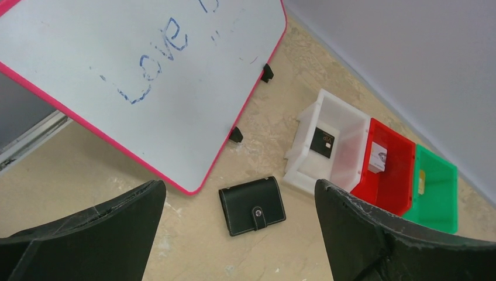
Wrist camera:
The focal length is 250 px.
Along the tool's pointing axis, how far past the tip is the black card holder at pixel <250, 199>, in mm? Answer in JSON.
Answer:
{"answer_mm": 134}
